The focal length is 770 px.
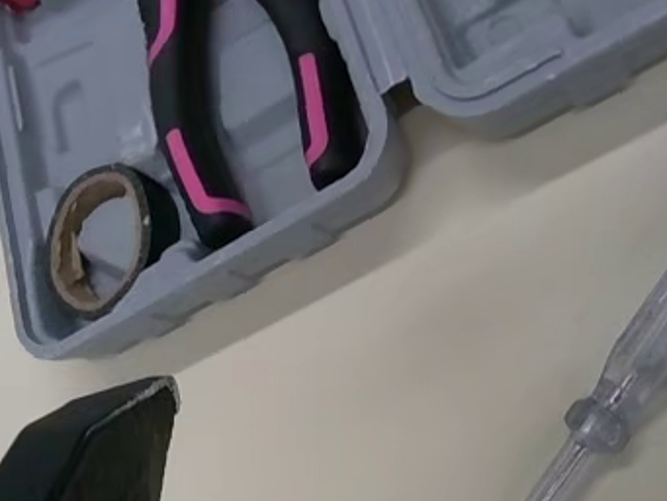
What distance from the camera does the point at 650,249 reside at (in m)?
0.15

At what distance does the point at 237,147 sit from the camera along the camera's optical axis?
0.663 feet

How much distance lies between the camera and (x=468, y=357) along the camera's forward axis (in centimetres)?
16.3

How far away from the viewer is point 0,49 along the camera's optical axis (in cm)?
26.0

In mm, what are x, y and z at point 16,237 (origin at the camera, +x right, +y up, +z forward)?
(-92, 3, 228)

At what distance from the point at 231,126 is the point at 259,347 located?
5.8 cm

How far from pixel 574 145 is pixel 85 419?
122 millimetres

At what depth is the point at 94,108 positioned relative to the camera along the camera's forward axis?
0.774 ft

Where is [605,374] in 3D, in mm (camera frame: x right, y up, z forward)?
(54, -25, 148)

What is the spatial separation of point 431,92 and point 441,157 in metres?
0.02

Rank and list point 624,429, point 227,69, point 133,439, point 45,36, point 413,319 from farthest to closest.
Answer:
point 45,36, point 227,69, point 413,319, point 624,429, point 133,439

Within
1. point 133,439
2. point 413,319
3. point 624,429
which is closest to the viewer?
point 133,439

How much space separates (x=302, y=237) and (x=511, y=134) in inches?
2.08

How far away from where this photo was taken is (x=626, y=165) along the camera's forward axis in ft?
0.52

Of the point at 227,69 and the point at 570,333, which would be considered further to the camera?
the point at 227,69

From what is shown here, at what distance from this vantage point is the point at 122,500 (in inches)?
3.13

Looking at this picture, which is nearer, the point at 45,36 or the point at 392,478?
the point at 392,478

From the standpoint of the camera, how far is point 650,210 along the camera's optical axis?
153 mm

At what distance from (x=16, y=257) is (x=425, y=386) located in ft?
0.42

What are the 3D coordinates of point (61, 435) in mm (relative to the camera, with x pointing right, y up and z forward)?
(-26, -18, 73)

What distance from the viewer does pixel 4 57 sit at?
10.20 inches

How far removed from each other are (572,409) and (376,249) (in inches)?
2.31
